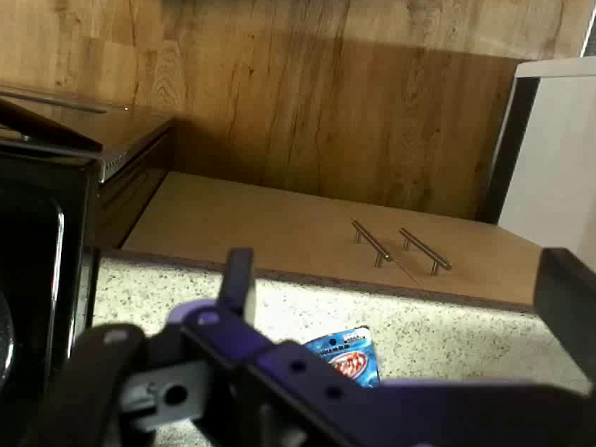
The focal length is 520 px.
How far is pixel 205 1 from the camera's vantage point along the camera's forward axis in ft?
4.126

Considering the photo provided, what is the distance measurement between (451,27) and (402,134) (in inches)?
12.00

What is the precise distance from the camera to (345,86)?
1364 mm

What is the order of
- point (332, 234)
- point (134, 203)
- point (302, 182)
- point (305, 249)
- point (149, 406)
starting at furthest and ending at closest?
point (302, 182) > point (332, 234) > point (305, 249) > point (134, 203) > point (149, 406)

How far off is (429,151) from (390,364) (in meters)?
0.967

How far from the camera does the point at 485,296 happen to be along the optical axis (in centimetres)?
72.7

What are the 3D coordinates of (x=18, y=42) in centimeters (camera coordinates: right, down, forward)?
(-65.4, -42.4, 121.7)

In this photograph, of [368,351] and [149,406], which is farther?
[368,351]

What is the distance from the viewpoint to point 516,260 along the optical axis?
40.25 inches

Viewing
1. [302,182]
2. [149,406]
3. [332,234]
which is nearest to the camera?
[149,406]

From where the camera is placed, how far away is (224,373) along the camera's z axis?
0.100m

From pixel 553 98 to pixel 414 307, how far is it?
37.16 inches

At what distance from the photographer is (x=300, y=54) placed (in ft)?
4.349

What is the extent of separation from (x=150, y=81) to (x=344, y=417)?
131.5 centimetres

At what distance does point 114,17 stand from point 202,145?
361 mm

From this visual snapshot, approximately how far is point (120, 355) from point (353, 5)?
1357 mm

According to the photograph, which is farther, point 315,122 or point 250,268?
point 315,122

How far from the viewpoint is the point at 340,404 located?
8.4 centimetres

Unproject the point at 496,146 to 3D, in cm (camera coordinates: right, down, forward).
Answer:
(56.2, -21.7, 146.6)

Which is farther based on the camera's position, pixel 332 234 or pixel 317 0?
pixel 317 0

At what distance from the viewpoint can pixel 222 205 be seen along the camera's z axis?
3.324ft

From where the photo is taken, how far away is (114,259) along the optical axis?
0.515 m

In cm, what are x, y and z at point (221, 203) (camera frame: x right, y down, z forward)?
(-15.1, -3.9, 102.7)
